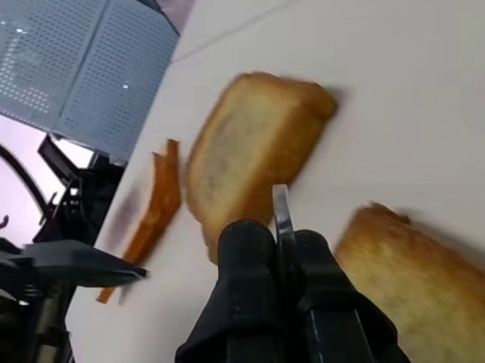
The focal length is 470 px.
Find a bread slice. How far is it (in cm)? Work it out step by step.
Pixel: (262, 129)
Endpoints: (203, 229), (292, 80)
Span in the image = √((292 - 203)² + (229 - 80)²) = 174 px
True span ≈ 10.9 cm
Distance = focal length × true span / span in the image = 470 × 10.9 / 174 = 29.4 cm
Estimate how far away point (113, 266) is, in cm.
21.2
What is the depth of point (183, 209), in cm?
41.6
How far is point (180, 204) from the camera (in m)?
0.419
